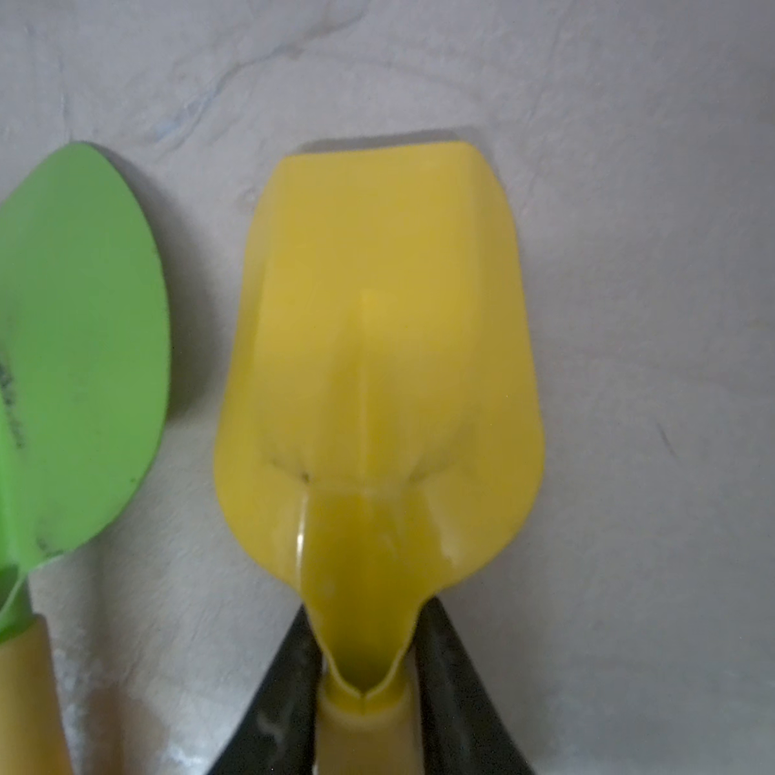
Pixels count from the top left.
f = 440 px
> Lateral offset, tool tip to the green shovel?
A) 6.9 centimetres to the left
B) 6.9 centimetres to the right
A
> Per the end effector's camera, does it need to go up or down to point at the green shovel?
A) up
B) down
A
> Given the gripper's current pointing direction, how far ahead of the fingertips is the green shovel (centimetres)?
1.2 centimetres.
